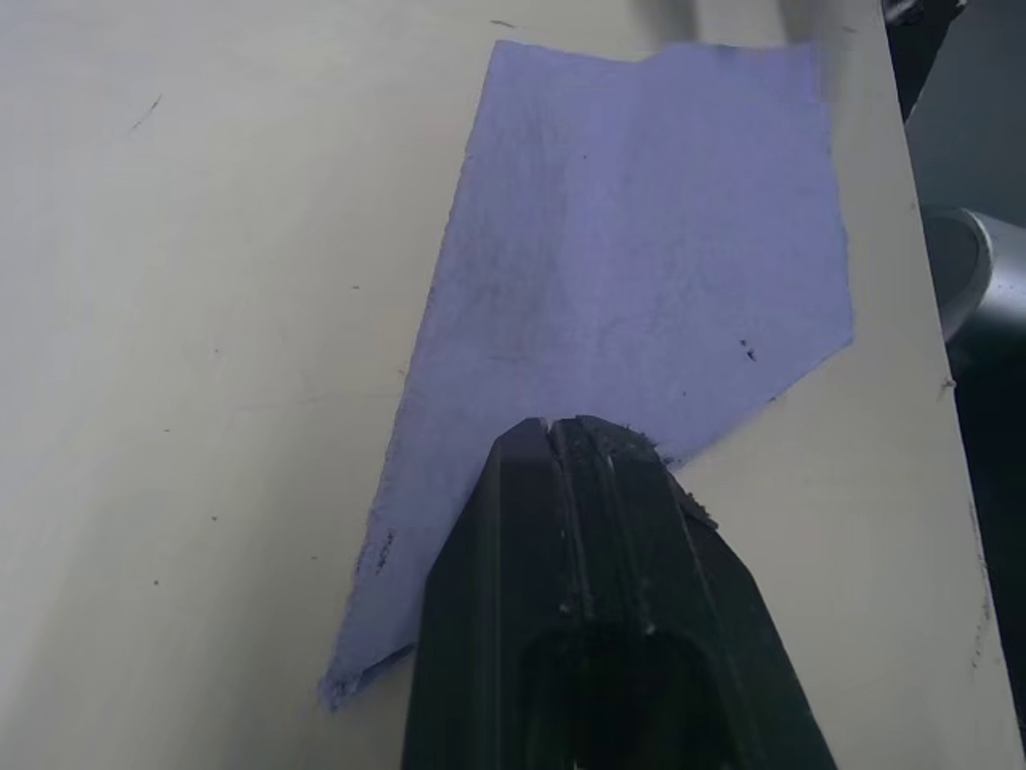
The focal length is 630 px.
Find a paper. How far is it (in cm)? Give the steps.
Location: (643, 268)
Endpoints: (418, 334), (742, 421)
Apparent size = √((742 − 418)² + (421 − 334)²) = 335 px
True size ≈ 5.6 cm
Distance from the camera = focal length × true size ÷ apparent size = 630 × 5.6 ÷ 335 = 10.5 cm
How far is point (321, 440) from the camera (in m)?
0.104
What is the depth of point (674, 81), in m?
0.136
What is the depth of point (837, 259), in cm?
11.9
